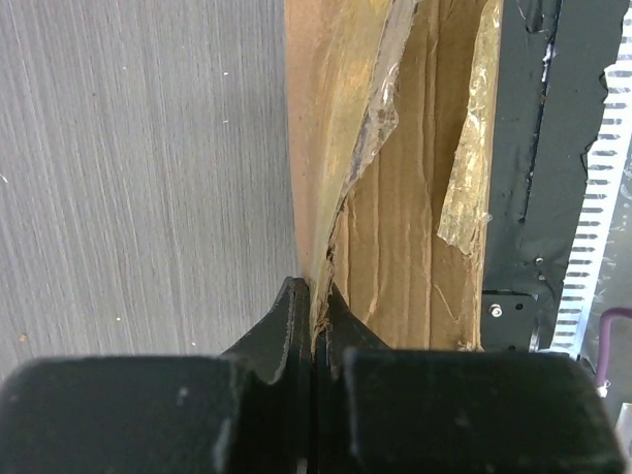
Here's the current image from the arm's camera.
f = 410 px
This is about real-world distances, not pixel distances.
> What is the distance between point (22, 76) and point (67, 35), measured point to point?
5.1 centimeters
> Which is further off, point (67, 35) or point (424, 313)?
Point (67, 35)
> What's the distance between point (424, 313) and point (570, 63)?
25.1 centimeters
